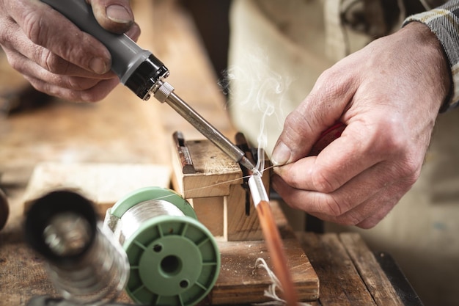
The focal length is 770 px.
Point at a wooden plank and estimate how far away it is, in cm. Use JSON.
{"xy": [94, 181], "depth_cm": 56.1}
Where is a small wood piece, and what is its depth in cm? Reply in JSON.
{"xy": [217, 189], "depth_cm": 46.5}
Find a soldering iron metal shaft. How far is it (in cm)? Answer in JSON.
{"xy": [200, 123], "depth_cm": 46.7}
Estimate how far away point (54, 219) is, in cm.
38.6
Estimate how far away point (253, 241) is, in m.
0.486
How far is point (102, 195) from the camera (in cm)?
53.5
